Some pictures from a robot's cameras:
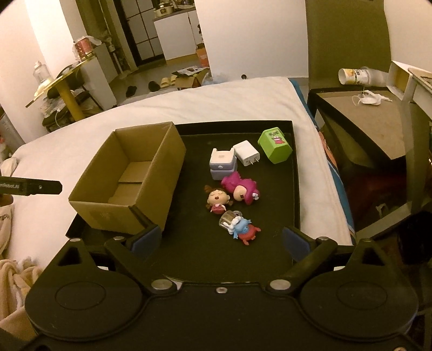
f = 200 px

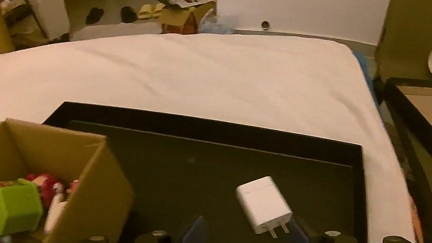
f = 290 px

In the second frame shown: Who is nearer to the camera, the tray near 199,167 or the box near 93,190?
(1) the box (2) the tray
(1)
